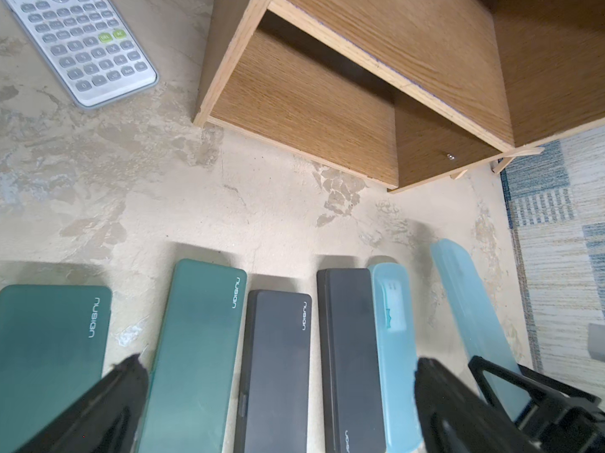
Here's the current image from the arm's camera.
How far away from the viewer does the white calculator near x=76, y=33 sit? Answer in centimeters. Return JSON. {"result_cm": 23.3}
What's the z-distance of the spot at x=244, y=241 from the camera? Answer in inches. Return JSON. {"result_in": 12.1}
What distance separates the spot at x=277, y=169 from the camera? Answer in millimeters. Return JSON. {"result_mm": 346}
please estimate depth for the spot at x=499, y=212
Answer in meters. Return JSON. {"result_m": 0.654}
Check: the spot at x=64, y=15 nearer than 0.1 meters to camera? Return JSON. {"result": false}
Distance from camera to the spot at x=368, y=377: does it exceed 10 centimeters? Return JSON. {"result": true}
